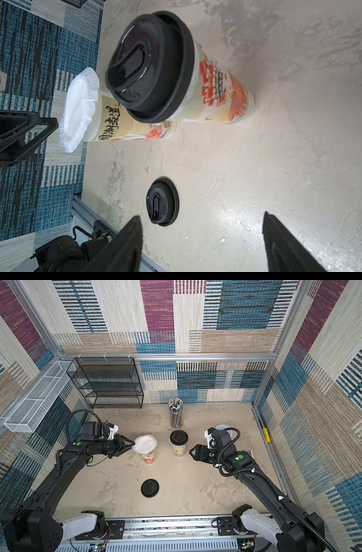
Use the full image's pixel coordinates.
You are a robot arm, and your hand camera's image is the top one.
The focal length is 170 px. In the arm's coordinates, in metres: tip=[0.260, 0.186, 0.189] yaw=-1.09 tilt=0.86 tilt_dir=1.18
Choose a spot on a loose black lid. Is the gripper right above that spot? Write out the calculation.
Loose black lid: pixel (163, 201)
Where the gripper would land: (282, 187)
Offset right in the picture: about -0.222 m
Offset up in the picture: about -0.045 m
Picture right, in the arm's axes = (cos(yaw), sin(yaw)) = (cos(-1.09), sin(-1.09)) = (0.462, -0.887)
Picture up, in the arm's axes = (-sin(yaw), cos(yaw)) = (0.887, 0.462)
Move = offset right * picture right + offset up * picture up = -0.222 * (0.462, -0.887) + (-0.045) * (0.887, 0.462) = (-0.142, 0.176) m
New position = tip + move = (0.260, 0.186) + (-0.142, 0.176) = (0.118, 0.362) m
Length of the move = sqrt((-0.142)^2 + 0.176^2) = 0.226 m
Lined up (within 0.02 m)? 0.226 >= 0.02, so no
